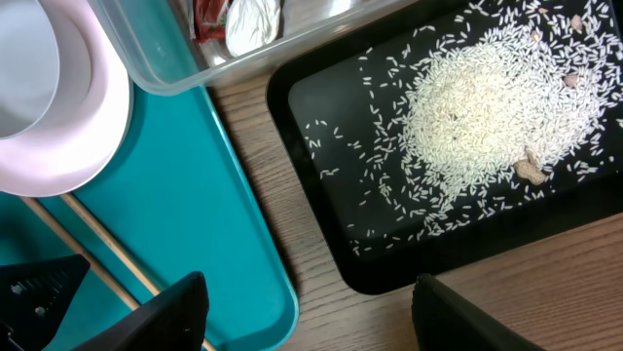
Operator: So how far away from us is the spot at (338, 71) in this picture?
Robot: 25.0 centimeters.
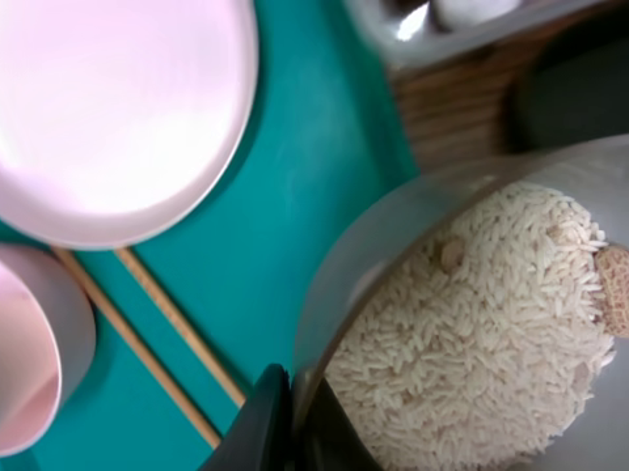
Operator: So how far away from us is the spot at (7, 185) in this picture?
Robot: 22.3 centimeters.
